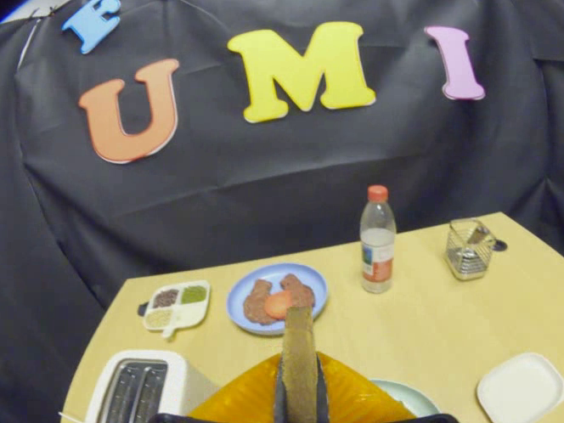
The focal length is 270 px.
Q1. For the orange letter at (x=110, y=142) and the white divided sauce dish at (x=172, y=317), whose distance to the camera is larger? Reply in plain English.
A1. The orange letter, by depth.

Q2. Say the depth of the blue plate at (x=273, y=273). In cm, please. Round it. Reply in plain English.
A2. That's 60 cm.

